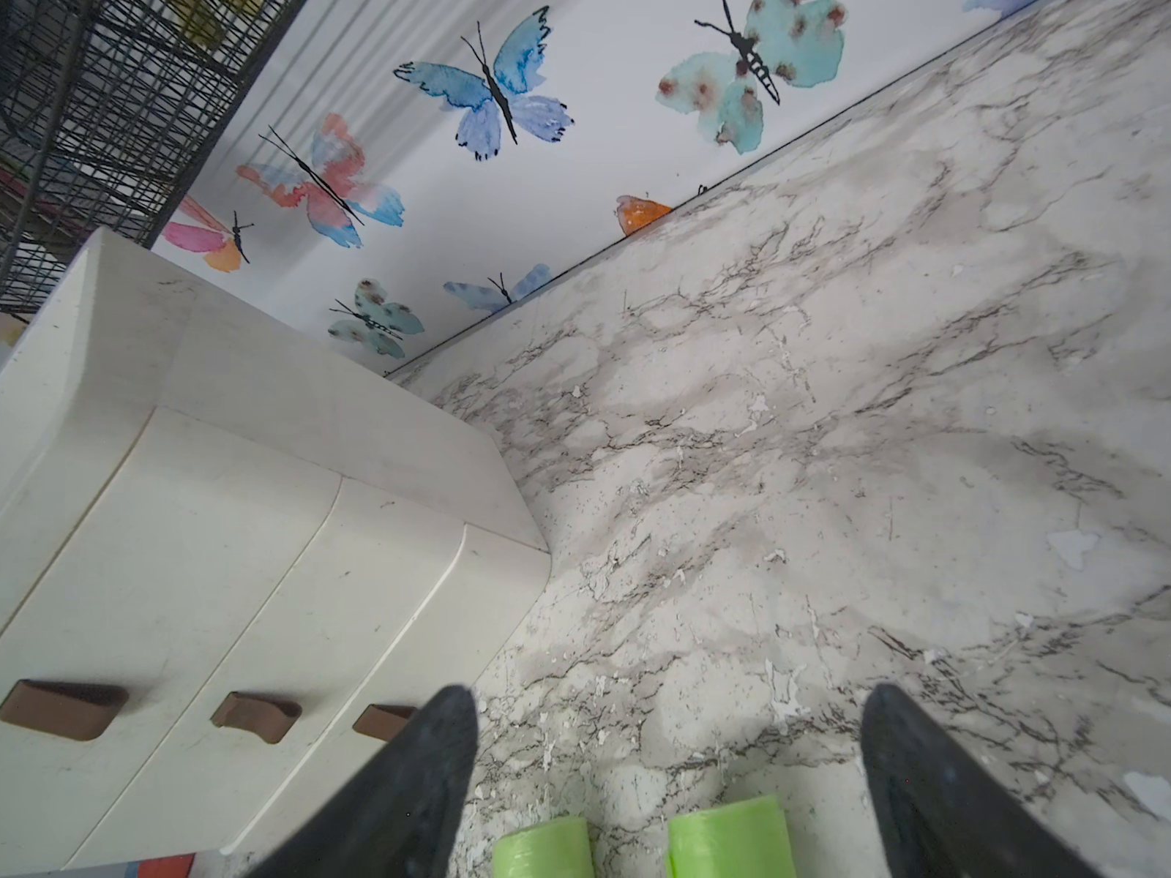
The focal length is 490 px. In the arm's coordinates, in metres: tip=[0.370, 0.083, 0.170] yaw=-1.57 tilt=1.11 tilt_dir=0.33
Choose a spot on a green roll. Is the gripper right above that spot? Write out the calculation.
Green roll: at (726, 843)
Going straight down, the gripper lands at: (866, 744)
Offset right in the picture ≈ -0.051 m
Offset up in the picture ≈ -0.032 m
Picture right, in the arm's axes = (cos(yaw), sin(yaw)) = (cos(-1.57), sin(-1.57)) = (0.001, -1.000)
Picture up, in the arm's axes = (-sin(yaw), cos(yaw)) = (1.000, 0.001)
Move = offset right × picture right + offset up × picture up = -0.051 × (0.001, -1.000) + (-0.032) × (1.000, 0.001) = (-0.032, 0.051) m
Target = tip + move = (0.370, 0.083) + (-0.032, 0.051) = (0.338, 0.134) m
Distance to move = √((-0.032)² + 0.051²) = 0.060 m
Lined up (within 0.02 m)? 0.060 ≥ 0.02, so no
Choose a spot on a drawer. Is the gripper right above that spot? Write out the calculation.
Drawer: at (384, 546)
Going straight down, the gripper lands at: (866, 744)
Offset right in the picture ≈ -0.216 m
Offset up in the picture ≈ 0.088 m
Picture right, in the arm's axes = (cos(yaw), sin(yaw)) = (cos(-1.57), sin(-1.57)) = (0.001, -1.000)
Picture up, in the arm's axes = (-sin(yaw), cos(yaw)) = (1.000, 0.001)
Move = offset right × picture right + offset up × picture up = -0.216 × (0.001, -1.000) + 0.088 × (1.000, 0.001) = (0.088, 0.216) m
Target = tip + move = (0.370, 0.083) + (0.088, 0.216) = (0.458, 0.299) m
Distance to move = √(0.088² + 0.216²) = 0.233 m
Lined up (within 0.02 m)? 0.233 ≥ 0.02, so no
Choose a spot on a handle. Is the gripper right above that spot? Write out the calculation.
Handle: at (257, 715)
Going straight down, the gripper lands at: (866, 744)
Offset right in the picture ≈ -0.301 m
Offset up in the picture ≈ 0.012 m
Picture right, in the arm's axes = (cos(yaw), sin(yaw)) = (cos(-1.57), sin(-1.57)) = (0.001, -1.000)
Picture up, in the arm's axes = (-sin(yaw), cos(yaw)) = (1.000, 0.001)
Move = offset right × picture right + offset up × picture up = -0.301 × (0.001, -1.000) + 0.012 × (1.000, 0.001) = (0.012, 0.301) m
Target = tip + move = (0.370, 0.083) + (0.012, 0.301) = (0.382, 0.384) m
Distance to move = √(0.012² + 0.301²) = 0.301 m
Lined up (within 0.02 m)? 0.301 ≥ 0.02, so no
